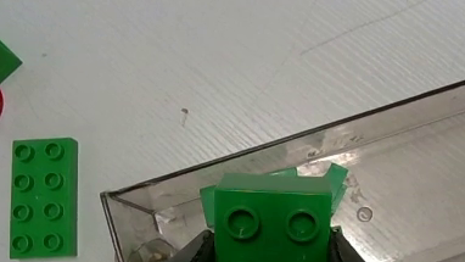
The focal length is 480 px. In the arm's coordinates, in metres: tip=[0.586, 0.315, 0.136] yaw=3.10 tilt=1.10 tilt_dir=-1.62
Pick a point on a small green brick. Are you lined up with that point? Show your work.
Small green brick: at (272, 219)
Spot straight below the gripper: (272, 242)
Gap right in the image ≈ 0.001 m
Gap up in the image ≈ 0.006 m
Image right, in the arm's axes = (cos(yaw), sin(yaw)) = (cos(3.10), sin(3.10)) = (-0.999, 0.042)
Image up, in the arm's axes = (-sin(yaw), cos(yaw)) = (-0.042, -0.999)
Move = gap right × image right + gap up × image up = 0.001 × (-0.999, 0.042) + 0.006 × (-0.042, -0.999) = (-0.001, -0.006) m
New position = tip + move = (0.586, 0.315) + (-0.001, -0.006) = (0.585, 0.309) m
Length of the move = √((-0.001)² + (-0.006)²) = 0.006 m
Lined up (within 0.02 m)? 0.006 < 0.02, so yes
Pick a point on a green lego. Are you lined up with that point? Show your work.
Green lego: at (44, 173)
Spot straight below the gripper: (272, 242)
Gap right in the image ≈ -0.123 m
Gap up in the image ≈ 0.044 m
Image right, in the arm's axes = (cos(yaw), sin(yaw)) = (cos(3.10), sin(3.10)) = (-0.999, 0.042)
Image up, in the arm's axes = (-sin(yaw), cos(yaw)) = (-0.042, -0.999)
Move = gap right × image right + gap up × image up = -0.123 × (-0.999, 0.042) + 0.044 × (-0.042, -0.999) = (0.121, -0.049) m
New position = tip + move = (0.586, 0.315) + (0.121, -0.049) = (0.707, 0.266) m
Length of the move = √(0.121² + (-0.049)²) = 0.131 m
Lined up (within 0.02 m)? 0.131 ≥ 0.02, so no
